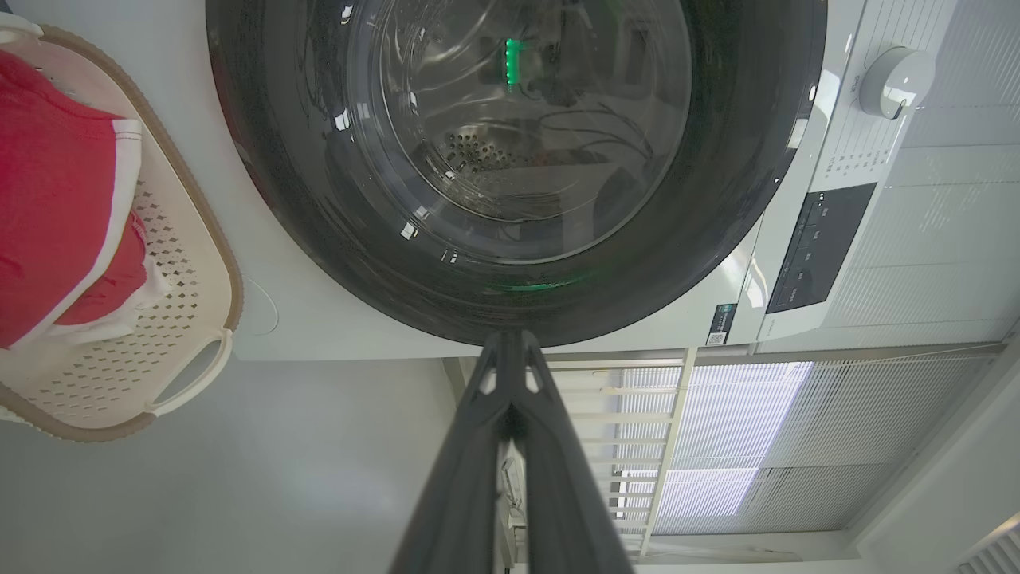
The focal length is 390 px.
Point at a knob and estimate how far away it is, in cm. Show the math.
Location: (893, 76)
Endpoints: (887, 118), (905, 47)
Size in pixels = sqrt((905 - 887)^2 + (118 - 47)^2) = 73 px
Real size ≈ 5.8 cm
Distance from the camera = focal length * real size / size in pixels = 390 * 5.8 / 73 = 31.0 cm
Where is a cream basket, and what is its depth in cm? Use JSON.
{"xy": [191, 264], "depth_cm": 41.3}
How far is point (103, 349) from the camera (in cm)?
36.6
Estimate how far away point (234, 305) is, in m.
0.419
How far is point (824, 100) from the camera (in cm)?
33.5
